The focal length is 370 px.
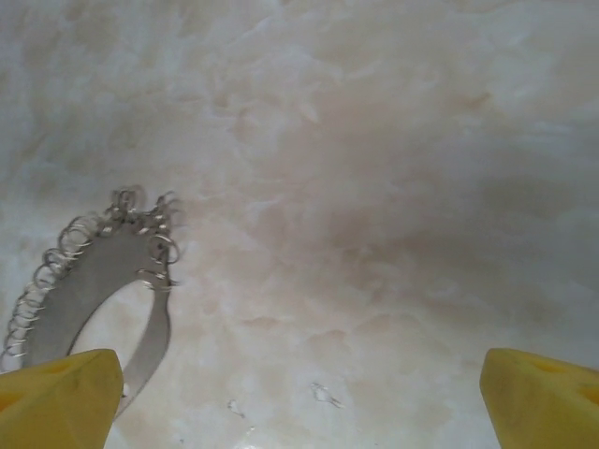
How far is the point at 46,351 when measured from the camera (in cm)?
27.5

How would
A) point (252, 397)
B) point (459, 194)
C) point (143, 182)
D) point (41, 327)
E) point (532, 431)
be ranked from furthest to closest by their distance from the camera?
1. point (41, 327)
2. point (143, 182)
3. point (252, 397)
4. point (459, 194)
5. point (532, 431)

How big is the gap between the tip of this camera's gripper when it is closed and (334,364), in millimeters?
87

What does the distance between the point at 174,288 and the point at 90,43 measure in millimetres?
262

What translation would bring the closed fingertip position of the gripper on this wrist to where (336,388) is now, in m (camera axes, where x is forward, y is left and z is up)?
(0.078, -0.017, -0.040)

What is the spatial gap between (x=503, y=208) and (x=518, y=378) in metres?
0.094

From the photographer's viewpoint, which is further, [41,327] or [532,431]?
[41,327]

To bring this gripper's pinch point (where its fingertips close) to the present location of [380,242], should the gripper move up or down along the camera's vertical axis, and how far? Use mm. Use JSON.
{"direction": "up", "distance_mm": 28}

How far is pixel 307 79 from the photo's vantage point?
0.215 meters

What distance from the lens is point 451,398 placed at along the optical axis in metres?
0.149

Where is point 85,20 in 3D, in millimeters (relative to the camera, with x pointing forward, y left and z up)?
(351, 206, 201)

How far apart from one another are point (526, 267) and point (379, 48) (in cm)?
13.3

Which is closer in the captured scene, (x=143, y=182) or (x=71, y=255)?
(x=143, y=182)

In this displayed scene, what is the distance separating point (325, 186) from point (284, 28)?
11.2cm

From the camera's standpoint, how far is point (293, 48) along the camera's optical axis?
0.224 m

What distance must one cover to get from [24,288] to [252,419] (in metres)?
0.243

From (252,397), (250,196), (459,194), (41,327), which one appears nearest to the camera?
(459,194)

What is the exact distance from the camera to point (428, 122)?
177 mm

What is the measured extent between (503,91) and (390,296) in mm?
106

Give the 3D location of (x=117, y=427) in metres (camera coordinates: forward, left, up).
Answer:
(0.228, 0.114, -0.125)

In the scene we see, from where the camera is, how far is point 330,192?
0.193 meters

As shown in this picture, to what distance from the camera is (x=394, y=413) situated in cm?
15.8

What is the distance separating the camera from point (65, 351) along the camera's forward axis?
0.266m

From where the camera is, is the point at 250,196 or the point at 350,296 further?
the point at 250,196

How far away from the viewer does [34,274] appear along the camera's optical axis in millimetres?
303

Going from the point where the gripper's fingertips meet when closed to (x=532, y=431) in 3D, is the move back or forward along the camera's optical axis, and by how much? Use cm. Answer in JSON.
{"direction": "back", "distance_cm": 1.8}

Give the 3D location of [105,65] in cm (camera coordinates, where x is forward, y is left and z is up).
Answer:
(31.8, 17.0, 14.3)
